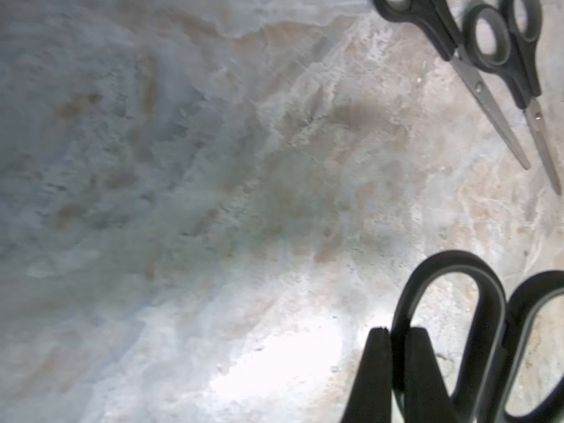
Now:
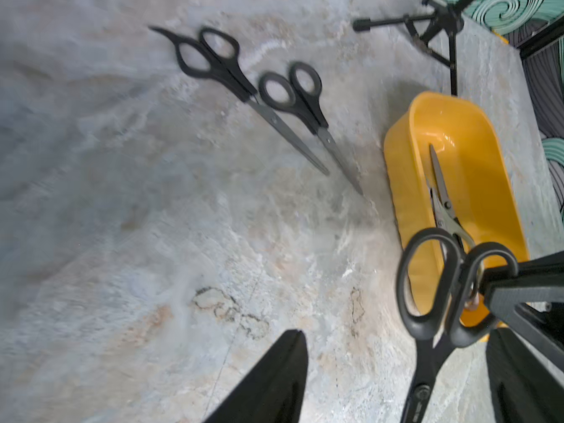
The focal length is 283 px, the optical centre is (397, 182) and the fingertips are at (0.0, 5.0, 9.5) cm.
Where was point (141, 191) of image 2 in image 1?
[332, 209]
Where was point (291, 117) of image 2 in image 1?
[496, 80]
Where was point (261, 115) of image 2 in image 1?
[462, 79]
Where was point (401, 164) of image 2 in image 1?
out of view
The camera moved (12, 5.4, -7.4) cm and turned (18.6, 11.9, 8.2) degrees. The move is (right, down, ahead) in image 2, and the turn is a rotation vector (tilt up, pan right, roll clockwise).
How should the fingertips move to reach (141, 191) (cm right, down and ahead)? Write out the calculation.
Same point in image 1: (332, 209)
Lens distortion: small
Without the rotation = (332, 209) rotated by (-18.6, -11.9, -8.2) degrees = (268, 330)
Parallax in y = 330 - 191 = 139 px
Pixels from centre = 330 - 182 = 148 px
Depth = (focal length * move down - pixels from centre * move ahead) / parallax = (283 * 5.4 - 148 * (-7.4)) / 139 = (1528.2 - (-1095.2)) / 139 = 2623.4 / 139 = 18.9 cm
Right of the camera = (x - centre x) * depth / focal length = (141 - 397) * 18.9 / 283 = -17.1 cm
Down from the camera = (y - centre y) * depth / focal length = (191 - 182) * 18.9 / 283 = 0.6 cm
Offset = (right, down, depth) - fingertips = (-17.1, 0.6, 18.9) - (0.0, 5.0, 9.5) = (-17.1, -4.4, 9.4) cm
Between the fingers? no
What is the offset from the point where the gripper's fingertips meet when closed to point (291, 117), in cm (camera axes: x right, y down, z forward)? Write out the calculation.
Same point in image 1: (496, 80)
Lens distortion: small
Without the rotation = (496, 80) rotated by (-18.6, -11.9, -8.2) degrees = (422, 171)
Parallax in x = 422 - 291 = 131 px
Pixels from centre = 422 - 397 = 25 px
Depth = (focal length * move right - pixels from centre * move ahead) / parallax = (283 * 12 - 25 * (-7.4)) / 131 = (3396 - (-185)) / 131 = 3581 / 131 = 27.3 cm
Right of the camera: about -10.2 cm
Down from the camera: about -5.9 cm
Offset = (right, down, depth) - fingertips = (-10.2, -5.9, 27.3) - (0.0, 5.0, 9.5) = (-10.2, -10.9, 17.8) cm
Between the fingers? no
